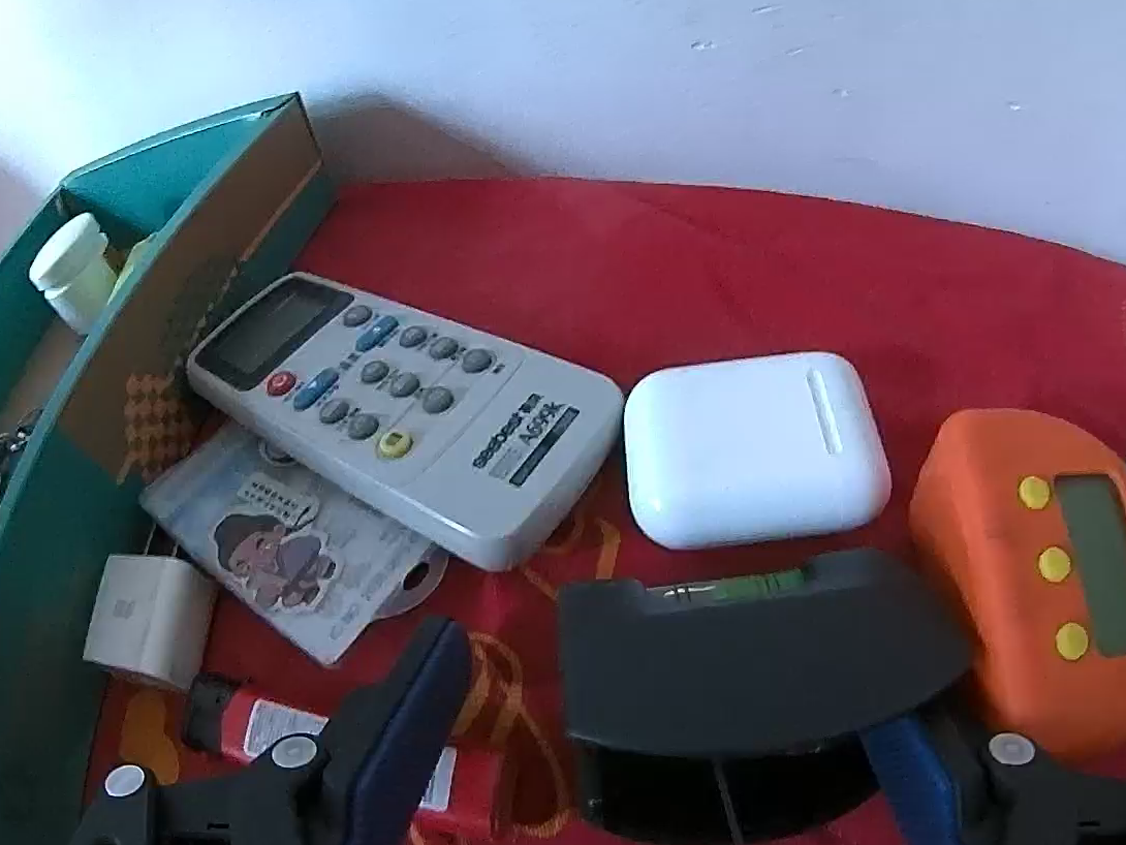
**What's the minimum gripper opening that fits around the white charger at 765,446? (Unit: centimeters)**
5.5 cm

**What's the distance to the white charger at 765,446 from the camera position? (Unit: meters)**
0.134 m

